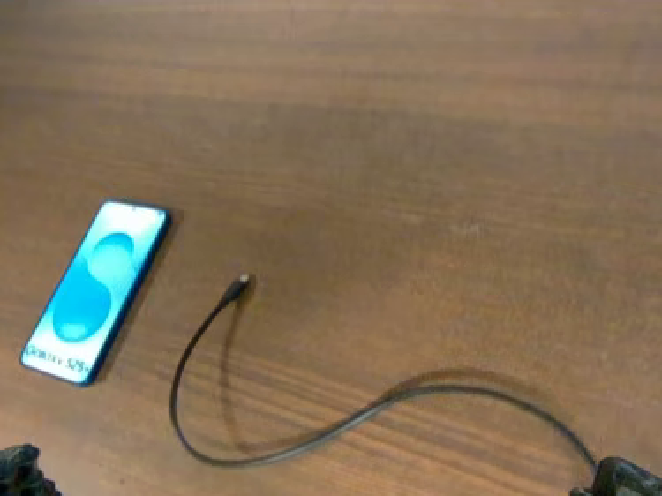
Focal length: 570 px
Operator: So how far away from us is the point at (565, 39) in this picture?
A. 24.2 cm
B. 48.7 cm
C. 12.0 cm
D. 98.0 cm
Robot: B. 48.7 cm
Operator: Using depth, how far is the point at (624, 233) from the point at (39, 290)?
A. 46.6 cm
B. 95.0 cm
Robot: A. 46.6 cm
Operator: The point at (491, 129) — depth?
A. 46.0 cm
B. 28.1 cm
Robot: A. 46.0 cm
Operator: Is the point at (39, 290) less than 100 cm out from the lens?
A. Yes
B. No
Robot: A. Yes
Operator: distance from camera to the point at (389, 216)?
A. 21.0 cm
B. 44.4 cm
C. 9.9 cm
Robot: B. 44.4 cm
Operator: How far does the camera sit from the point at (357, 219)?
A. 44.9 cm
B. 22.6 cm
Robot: A. 44.9 cm
